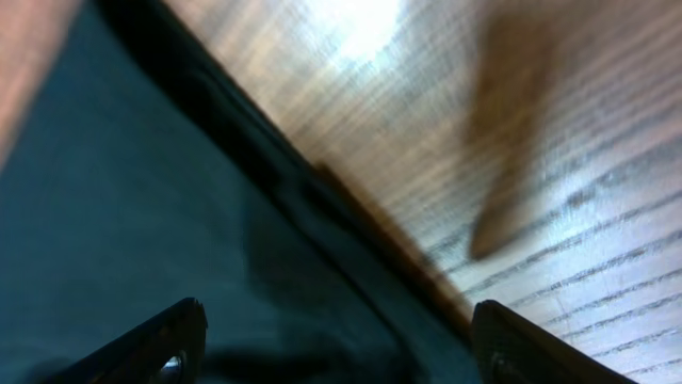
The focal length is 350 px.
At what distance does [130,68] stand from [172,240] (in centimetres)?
6.6

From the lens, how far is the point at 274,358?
15.7cm

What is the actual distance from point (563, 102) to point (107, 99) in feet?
0.45

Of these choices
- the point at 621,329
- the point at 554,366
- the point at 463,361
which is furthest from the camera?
the point at 463,361

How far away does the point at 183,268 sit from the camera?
0.14 m

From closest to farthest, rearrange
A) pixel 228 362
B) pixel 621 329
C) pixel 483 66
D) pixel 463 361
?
pixel 483 66
pixel 621 329
pixel 463 361
pixel 228 362

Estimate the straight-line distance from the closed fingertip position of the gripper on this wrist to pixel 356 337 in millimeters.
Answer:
48

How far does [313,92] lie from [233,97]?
0.03 meters

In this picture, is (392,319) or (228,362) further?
(228,362)

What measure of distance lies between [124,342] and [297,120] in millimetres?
68

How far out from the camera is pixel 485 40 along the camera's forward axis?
0.08 meters

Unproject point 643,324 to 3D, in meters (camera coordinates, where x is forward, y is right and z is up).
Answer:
(0.102, 0.090, -0.040)

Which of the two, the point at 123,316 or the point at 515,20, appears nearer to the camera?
the point at 515,20

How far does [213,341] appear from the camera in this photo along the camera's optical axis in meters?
0.16

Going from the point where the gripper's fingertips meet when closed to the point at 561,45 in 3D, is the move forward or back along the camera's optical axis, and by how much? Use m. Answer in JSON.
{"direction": "back", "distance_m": 0.019}

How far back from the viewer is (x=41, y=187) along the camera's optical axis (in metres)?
0.14

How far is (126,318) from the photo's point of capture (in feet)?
0.57

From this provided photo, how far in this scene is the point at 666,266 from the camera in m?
0.09

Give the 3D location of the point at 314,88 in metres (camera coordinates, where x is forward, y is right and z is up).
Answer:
(0.095, -0.006, 0.028)

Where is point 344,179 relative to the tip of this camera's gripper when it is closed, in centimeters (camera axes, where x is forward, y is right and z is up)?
(1.1, 0.2, 3.8)

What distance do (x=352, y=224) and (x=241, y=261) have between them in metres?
0.05

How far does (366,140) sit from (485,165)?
33 mm

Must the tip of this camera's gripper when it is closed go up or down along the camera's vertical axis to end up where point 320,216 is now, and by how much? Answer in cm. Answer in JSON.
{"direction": "up", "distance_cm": 2.6}

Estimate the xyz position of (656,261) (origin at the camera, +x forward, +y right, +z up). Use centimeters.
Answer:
(9.2, 8.6, -1.9)

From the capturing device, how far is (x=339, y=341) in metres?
0.14

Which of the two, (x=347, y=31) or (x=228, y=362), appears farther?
(x=228, y=362)

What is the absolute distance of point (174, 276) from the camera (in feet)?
0.49
